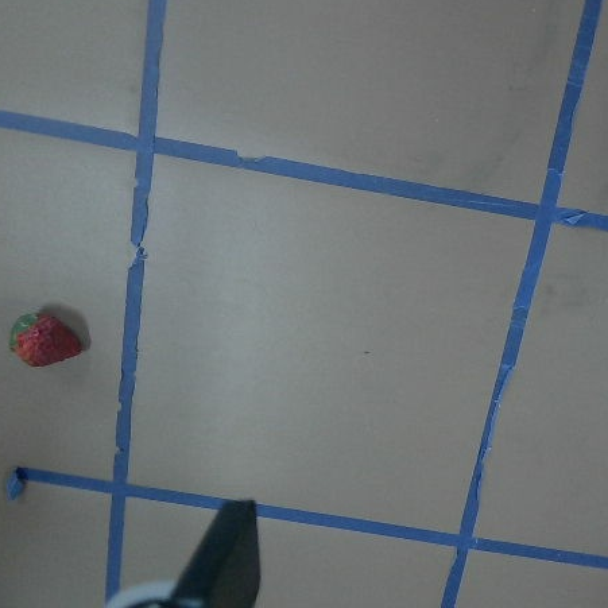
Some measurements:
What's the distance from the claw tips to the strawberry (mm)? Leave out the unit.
312

